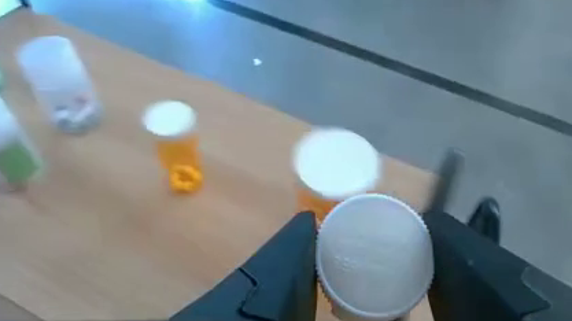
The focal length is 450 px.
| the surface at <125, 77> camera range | 36.4 cm |
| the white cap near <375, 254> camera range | 9.3 cm |
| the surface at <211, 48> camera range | 179.0 cm |
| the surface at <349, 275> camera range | 9.2 cm |
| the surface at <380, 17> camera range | 192.9 cm |
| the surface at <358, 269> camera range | 9.2 cm |
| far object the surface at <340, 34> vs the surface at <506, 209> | the surface at <340, 34> |
